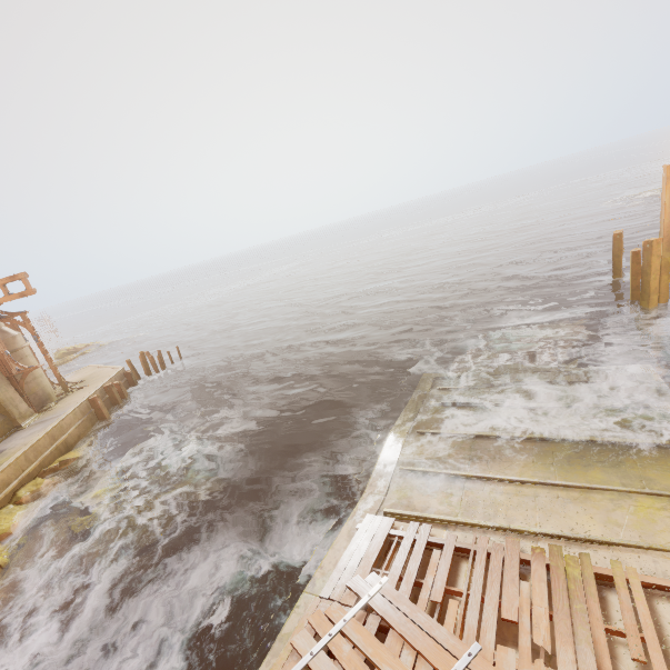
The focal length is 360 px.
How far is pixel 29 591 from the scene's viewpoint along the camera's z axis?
29.8 ft

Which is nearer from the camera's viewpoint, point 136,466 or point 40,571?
point 40,571

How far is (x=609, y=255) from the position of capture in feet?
83.6

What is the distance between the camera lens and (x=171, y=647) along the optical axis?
7197mm

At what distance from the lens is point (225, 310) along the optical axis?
50098 mm

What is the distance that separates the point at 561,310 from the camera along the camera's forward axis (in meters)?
18.6

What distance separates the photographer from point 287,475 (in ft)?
38.6

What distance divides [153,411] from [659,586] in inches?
866

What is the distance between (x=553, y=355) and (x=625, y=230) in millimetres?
25943

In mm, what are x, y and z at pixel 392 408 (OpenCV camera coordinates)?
(2292, 2934, 14101)

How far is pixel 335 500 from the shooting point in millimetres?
9980

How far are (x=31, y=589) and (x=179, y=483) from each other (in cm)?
422

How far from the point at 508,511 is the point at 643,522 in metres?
2.16

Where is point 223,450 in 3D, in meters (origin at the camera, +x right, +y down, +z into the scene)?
(-4.37, 4.55, 13.84)

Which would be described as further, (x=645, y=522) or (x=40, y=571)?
(x=40, y=571)

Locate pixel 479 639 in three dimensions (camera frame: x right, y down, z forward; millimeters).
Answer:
(1981, 4186, 4804)

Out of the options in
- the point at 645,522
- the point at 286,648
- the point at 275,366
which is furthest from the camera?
the point at 275,366

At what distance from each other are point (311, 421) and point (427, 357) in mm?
6748

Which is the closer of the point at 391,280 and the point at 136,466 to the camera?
the point at 136,466

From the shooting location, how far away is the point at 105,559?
31.7ft

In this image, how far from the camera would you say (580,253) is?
91.2 feet

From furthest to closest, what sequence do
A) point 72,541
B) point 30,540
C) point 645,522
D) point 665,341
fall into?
point 665,341
point 30,540
point 72,541
point 645,522

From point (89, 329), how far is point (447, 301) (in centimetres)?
8117
